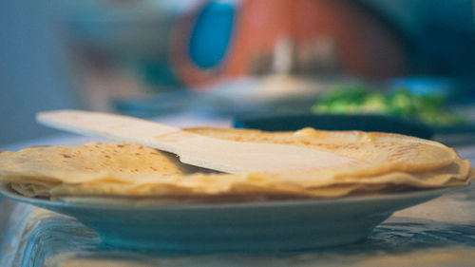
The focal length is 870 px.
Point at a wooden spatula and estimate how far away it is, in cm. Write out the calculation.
Pixel: (191, 144)
Edges: (37, 116), (353, 162)
Apparent size = √((353 - 37)² + (162 - 116)²) = 319 px
Actual size ≈ 20.0 cm
Distance = focal length · actual size / apparent size = 870 · 20.0 / 319 = 54.5 cm
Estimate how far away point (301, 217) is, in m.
0.494
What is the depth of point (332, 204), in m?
0.491
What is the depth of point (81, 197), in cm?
49.2
